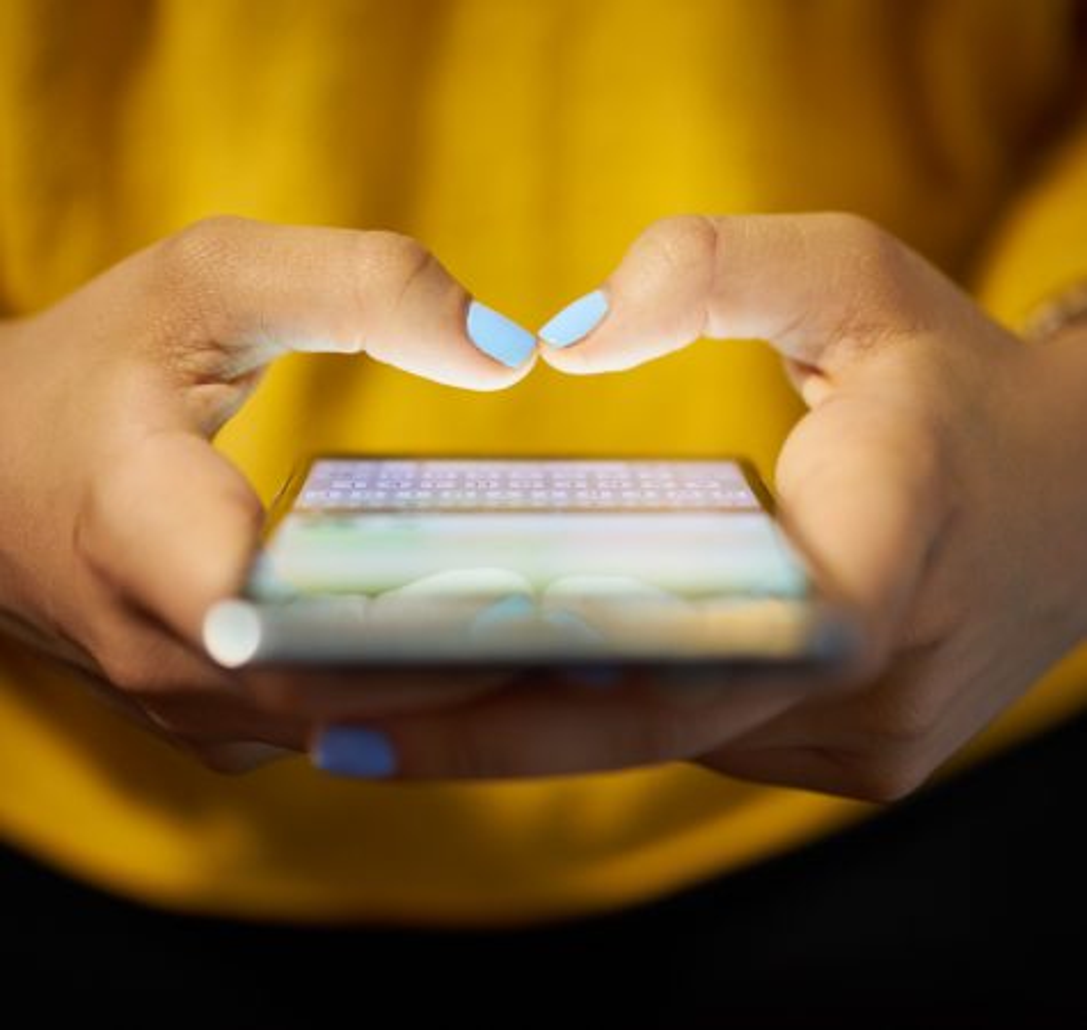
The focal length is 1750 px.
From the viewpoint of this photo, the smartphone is 226 millimetres away.
